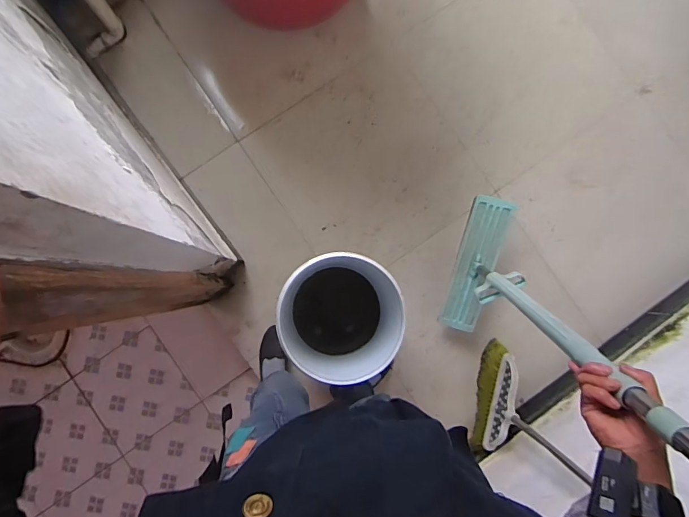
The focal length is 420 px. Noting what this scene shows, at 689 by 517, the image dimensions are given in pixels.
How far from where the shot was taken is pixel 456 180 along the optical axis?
131.1 cm

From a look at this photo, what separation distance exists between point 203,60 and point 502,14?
97.9 centimetres

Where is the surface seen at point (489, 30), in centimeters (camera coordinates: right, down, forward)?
(46.3, -73.1, 137.5)

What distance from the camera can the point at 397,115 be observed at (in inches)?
52.62

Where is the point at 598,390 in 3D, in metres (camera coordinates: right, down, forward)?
(0.290, 0.151, 0.497)

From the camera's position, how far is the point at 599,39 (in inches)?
55.47

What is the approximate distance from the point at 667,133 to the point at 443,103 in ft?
2.319

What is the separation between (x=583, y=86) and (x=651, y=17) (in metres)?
0.381

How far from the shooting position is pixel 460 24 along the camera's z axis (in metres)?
1.372

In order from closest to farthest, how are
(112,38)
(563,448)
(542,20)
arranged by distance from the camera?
(563,448)
(112,38)
(542,20)

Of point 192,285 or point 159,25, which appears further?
point 159,25

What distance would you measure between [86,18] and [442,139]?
1.184m

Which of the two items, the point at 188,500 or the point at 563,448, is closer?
the point at 188,500

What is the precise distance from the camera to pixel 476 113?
1359 mm

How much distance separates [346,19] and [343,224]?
25.68 inches

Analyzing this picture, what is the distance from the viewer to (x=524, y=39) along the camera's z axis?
1.384 meters

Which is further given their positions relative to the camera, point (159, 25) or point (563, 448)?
point (159, 25)

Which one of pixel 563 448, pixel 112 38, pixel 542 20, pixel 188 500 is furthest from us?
pixel 542 20

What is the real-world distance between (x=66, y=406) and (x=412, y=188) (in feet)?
4.260

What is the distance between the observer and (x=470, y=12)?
1381 mm

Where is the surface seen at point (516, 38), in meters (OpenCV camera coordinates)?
(0.551, -0.709, 1.382)

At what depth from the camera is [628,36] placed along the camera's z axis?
1.494 metres

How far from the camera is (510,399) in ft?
3.757
